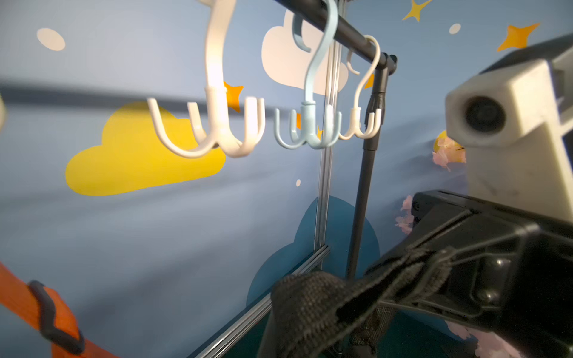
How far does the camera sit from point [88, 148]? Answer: about 27.2 centimetres
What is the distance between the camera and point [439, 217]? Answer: about 14.1 centimetres
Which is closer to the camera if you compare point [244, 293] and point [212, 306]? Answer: point [212, 306]
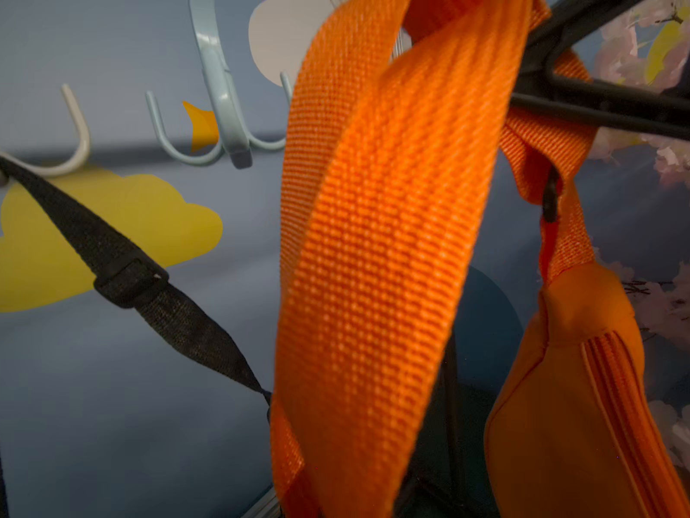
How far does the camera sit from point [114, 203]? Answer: about 34.6 centimetres
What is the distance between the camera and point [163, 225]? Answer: about 37.9 centimetres
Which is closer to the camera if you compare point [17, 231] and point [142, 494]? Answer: point [17, 231]
